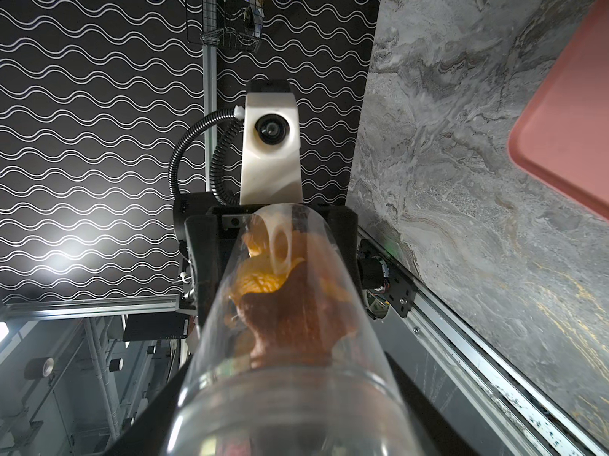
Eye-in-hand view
In this image, the depth of the spot at (x=561, y=275) is roughly 0.286 m.
As for the spot at (x=460, y=274) and the spot at (x=267, y=132), the farther away is the spot at (x=460, y=274).
Looking through the camera, the spot at (x=502, y=336) is about 0.344 m away.
The depth at the spot at (x=281, y=65) is 0.644 m.
The spot at (x=162, y=192) has a depth from the camera of 0.649 m.
